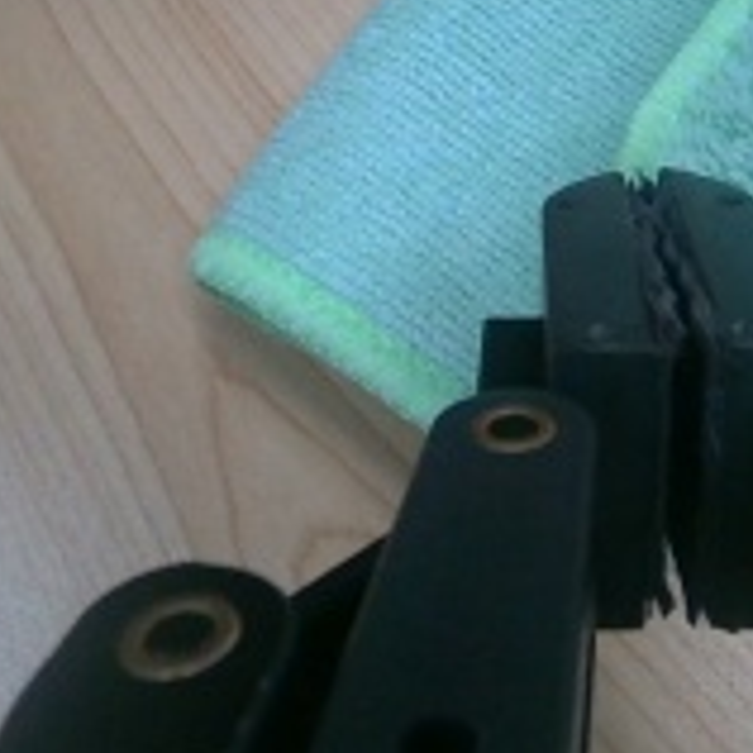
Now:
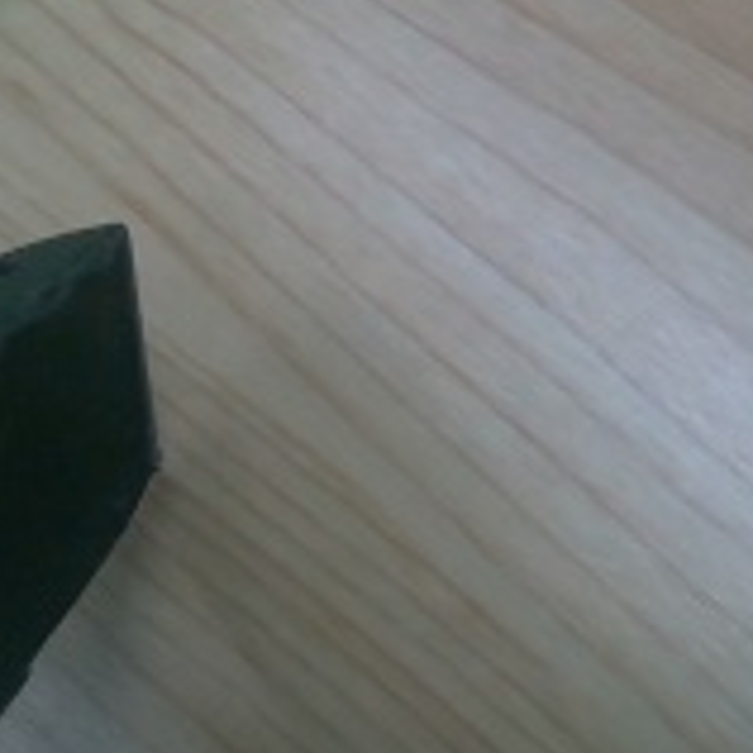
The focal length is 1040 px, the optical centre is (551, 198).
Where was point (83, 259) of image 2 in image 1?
on the gripper
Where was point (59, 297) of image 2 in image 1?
on the gripper
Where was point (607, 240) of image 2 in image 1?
out of view
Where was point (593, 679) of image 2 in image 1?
out of view
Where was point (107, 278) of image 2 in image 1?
on the gripper
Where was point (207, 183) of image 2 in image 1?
out of view
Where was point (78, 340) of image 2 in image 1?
on the gripper
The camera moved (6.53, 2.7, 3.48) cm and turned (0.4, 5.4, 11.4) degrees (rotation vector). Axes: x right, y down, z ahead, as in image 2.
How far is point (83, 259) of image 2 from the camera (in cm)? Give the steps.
Match in image 1: it moves with the camera, so can't triangulate
Depth ~ 7.6 cm
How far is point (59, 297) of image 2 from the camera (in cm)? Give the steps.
Match in image 1: it moves with the camera, so can't triangulate
Depth ~ 7.2 cm
